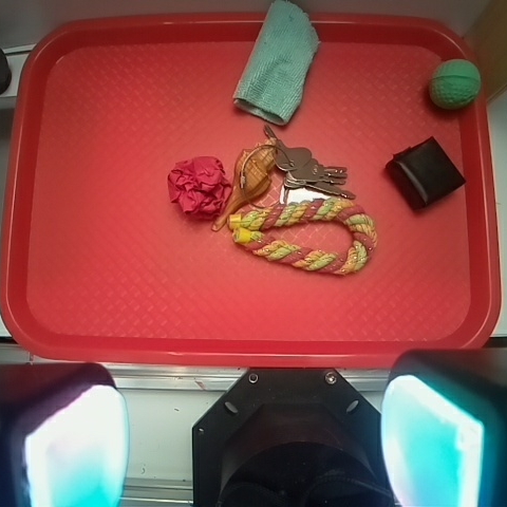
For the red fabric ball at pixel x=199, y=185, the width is 2.0 inches.
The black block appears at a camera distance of 10.6 inches.
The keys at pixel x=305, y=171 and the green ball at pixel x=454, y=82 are 5.4 inches apart.
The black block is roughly 1.8 inches across.
